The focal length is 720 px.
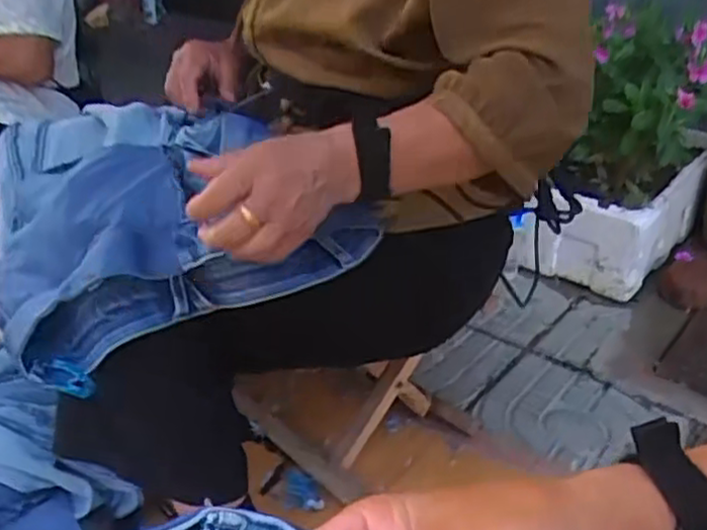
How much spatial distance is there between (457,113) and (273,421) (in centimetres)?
60.8

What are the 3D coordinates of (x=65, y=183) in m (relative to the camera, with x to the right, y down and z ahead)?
(-0.256, -0.071, 0.669)

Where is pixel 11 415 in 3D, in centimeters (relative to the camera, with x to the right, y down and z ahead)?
(-39.4, 17.5, 84.7)

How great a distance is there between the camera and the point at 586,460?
1.00m

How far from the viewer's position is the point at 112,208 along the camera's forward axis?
627mm

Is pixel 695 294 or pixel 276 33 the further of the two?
pixel 695 294

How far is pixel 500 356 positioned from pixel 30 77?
3.145 feet

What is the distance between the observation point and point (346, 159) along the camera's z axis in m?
0.57

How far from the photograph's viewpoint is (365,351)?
77.4cm

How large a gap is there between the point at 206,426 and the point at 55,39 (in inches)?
34.85

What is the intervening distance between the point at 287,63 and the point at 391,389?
439 mm

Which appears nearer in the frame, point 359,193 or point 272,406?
point 359,193

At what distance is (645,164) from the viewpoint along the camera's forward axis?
1405 mm

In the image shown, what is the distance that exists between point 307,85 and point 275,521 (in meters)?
0.55

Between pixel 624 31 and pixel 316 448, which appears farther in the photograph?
pixel 624 31

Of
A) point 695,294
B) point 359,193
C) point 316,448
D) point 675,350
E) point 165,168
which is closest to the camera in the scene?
point 359,193

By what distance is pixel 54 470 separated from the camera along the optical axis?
2.725ft

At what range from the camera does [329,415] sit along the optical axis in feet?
3.44

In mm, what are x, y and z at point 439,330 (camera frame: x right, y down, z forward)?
(96, 73, 799)

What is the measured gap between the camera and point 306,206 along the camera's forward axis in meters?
0.55

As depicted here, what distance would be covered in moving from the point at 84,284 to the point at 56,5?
0.96 metres

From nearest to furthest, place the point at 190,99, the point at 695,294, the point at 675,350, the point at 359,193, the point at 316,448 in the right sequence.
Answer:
the point at 359,193
the point at 190,99
the point at 316,448
the point at 675,350
the point at 695,294

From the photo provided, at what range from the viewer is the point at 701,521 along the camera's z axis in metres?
0.26
